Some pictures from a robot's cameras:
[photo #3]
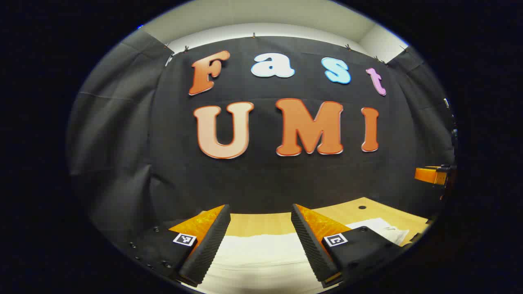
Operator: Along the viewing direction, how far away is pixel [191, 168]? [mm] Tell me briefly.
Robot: The range from the camera to pixel [191, 168] is 658 millimeters.
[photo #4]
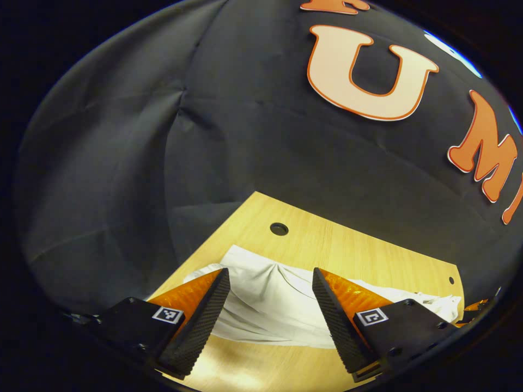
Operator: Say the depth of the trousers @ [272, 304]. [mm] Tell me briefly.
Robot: The distance between the lens and the trousers @ [272, 304] is 275 millimeters.
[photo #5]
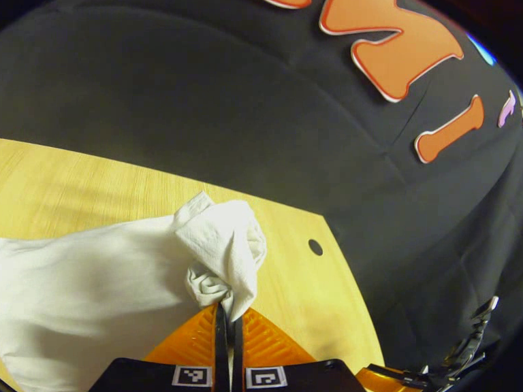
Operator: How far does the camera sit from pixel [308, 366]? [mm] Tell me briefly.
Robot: The distance between the lens and pixel [308, 366] is 58 millimeters.
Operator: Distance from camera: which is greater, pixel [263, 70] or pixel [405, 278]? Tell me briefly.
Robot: When pixel [263, 70] and pixel [405, 278] are compared by camera distance, the farther is pixel [405, 278].
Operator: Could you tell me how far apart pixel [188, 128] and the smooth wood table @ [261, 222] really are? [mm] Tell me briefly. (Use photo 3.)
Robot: Pixel [188, 128] and the smooth wood table @ [261, 222] sit about 697 millimeters from each other.
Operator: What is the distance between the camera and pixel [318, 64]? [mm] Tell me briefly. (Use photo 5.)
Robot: The estimated depth of pixel [318, 64] from the camera is 223 millimeters.
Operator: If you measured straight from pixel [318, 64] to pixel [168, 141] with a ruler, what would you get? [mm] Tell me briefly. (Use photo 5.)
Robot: The vector from pixel [318, 64] to pixel [168, 141] has a length of 240 millimeters.
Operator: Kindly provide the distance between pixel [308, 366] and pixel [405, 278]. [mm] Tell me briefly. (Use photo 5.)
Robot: distance from pixel [308, 366] to pixel [405, 278] is roughly 765 millimeters
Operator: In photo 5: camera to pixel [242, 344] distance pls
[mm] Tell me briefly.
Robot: From where the picture was taken, pixel [242, 344] is about 85 millimeters away.
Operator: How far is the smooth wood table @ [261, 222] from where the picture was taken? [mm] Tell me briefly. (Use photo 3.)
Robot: The camera is separated from the smooth wood table @ [261, 222] by 552 millimeters.
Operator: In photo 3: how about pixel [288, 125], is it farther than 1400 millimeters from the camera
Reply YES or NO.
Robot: NO.
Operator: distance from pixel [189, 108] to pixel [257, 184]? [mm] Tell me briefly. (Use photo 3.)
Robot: Going straight from pixel [189, 108] to pixel [257, 184] covers 619 millimeters.
